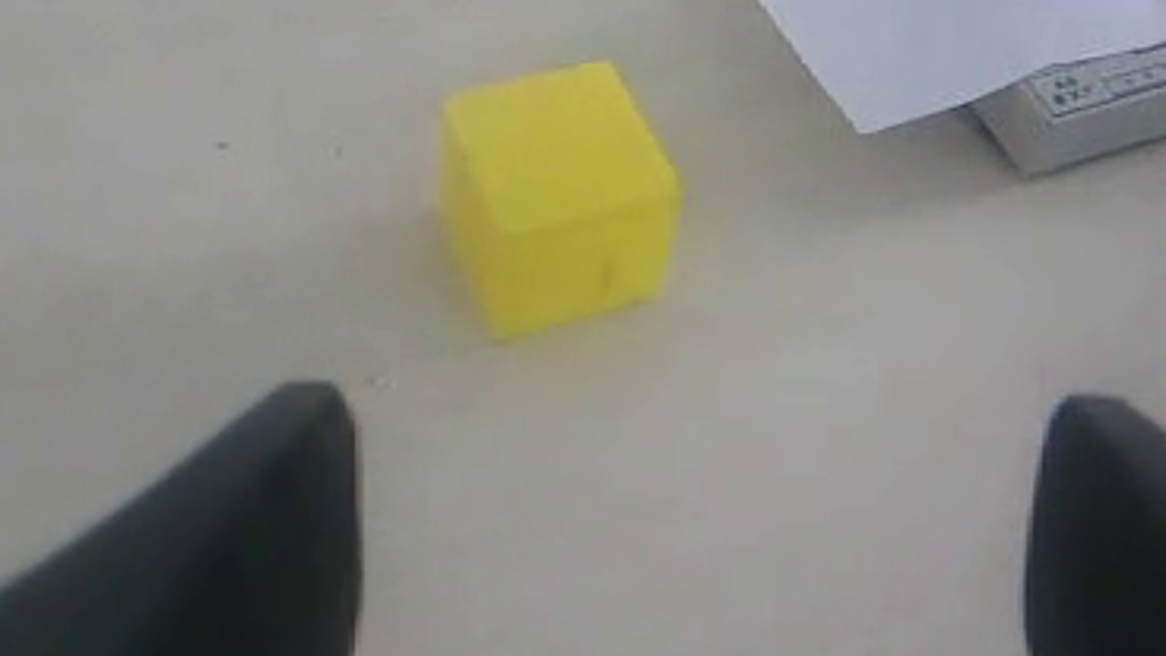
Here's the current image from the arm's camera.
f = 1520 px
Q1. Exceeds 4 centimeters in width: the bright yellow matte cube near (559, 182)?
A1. yes

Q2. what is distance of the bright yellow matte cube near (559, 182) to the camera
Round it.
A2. 48 centimeters

